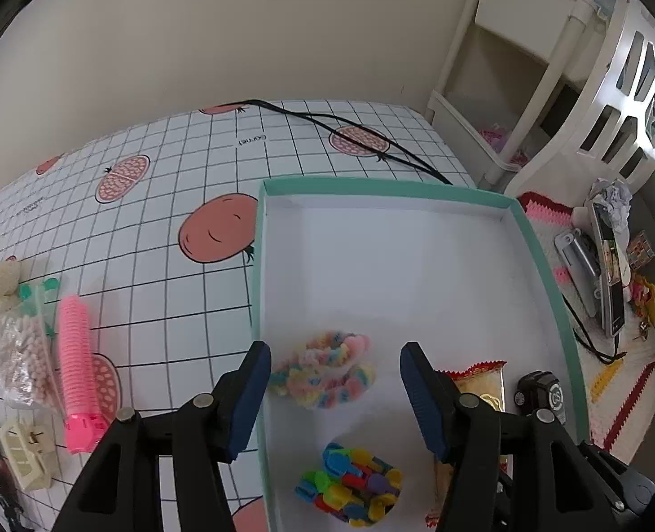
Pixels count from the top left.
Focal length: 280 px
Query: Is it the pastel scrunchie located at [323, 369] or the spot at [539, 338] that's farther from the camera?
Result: The spot at [539, 338].
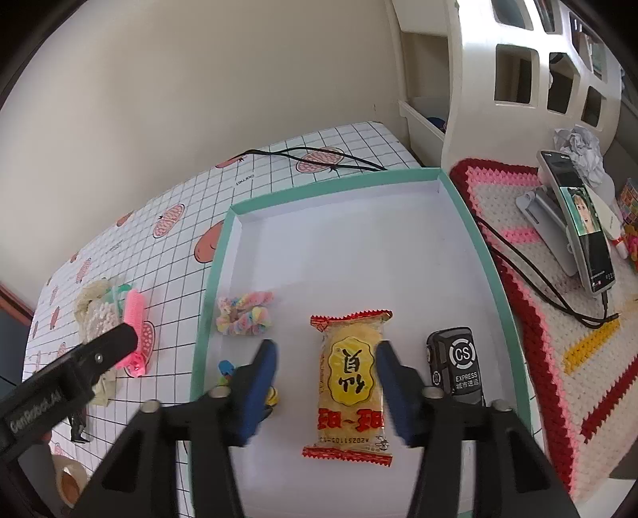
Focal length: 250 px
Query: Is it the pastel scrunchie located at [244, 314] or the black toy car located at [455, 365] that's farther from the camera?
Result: The pastel scrunchie.
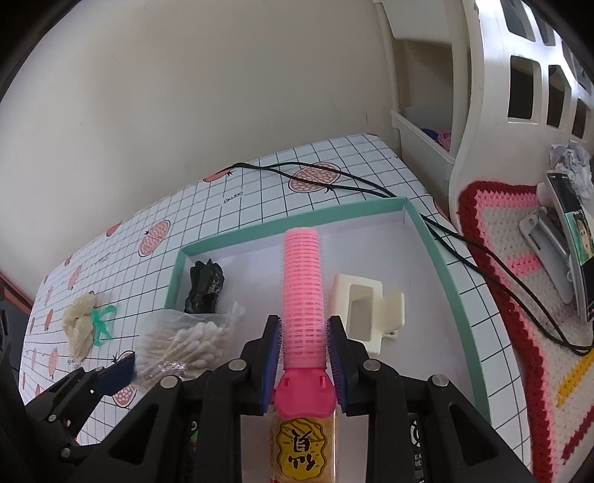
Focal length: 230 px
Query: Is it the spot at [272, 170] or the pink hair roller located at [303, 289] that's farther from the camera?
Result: The spot at [272, 170].
